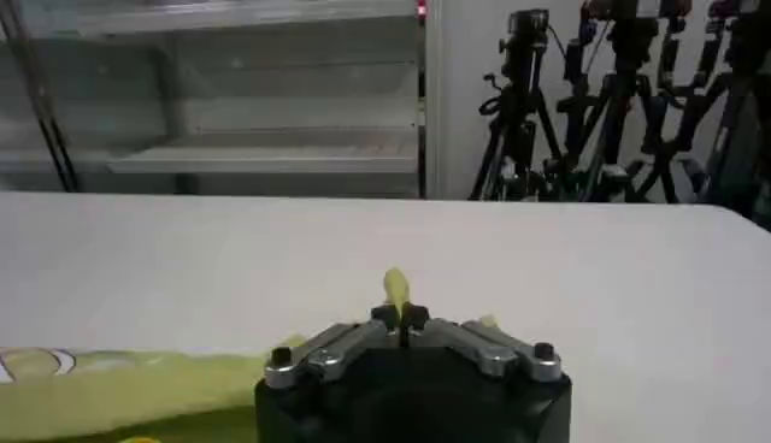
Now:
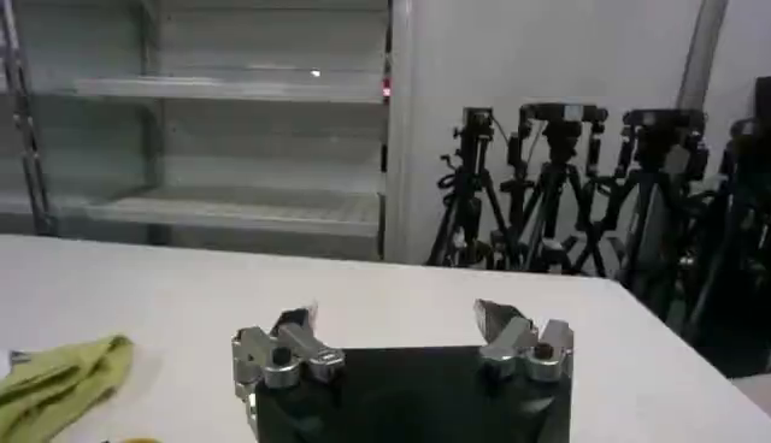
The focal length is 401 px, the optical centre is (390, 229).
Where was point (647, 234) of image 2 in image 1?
[734, 151]
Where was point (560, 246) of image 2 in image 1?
[624, 172]
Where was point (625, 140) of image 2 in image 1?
[710, 38]
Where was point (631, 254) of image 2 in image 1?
[715, 176]
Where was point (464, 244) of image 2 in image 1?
[514, 176]
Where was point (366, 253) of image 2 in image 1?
[405, 190]
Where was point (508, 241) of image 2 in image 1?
[564, 169]
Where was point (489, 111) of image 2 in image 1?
[545, 12]
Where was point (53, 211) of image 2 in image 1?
[75, 167]
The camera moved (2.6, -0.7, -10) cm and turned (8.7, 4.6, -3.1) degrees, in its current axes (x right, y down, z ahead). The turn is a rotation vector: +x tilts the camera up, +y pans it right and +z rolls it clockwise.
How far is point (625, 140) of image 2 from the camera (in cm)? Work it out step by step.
In image 1: (710, 38)
Lens distortion: small
Corrected for the turn = (710, 38) rotated by (-8.7, -4.6, 3.1) degrees = (653, 131)
Parallax in x = 653 - 625 = 28 px
Pixels from centre = 653 - 390 = 263 px
Depth = (focal length · move right - pixels from centre · move ahead) / parallax = (401 · 2.6 - 263 · (-10)) / 28 = (1042.6 - (-2630)) / 28 = 3672.6 / 28 = 131.2 cm
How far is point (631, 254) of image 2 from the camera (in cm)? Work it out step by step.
In image 1: (715, 176)
Lens distortion: small
Corrected for the turn = (715, 176) rotated by (-8.7, -4.6, 3.1) degrees = (664, 254)
Parallax in x = 664 - 631 = 33 px
Pixels from centre = 664 - 390 = 274 px
Depth = (focal length · move right - pixels from centre · move ahead) / parallax = (401 · 2.6 - 274 · (-10)) / 33 = (1042.6 - (-2740)) / 33 = 3782.6 / 33 = 114.6 cm
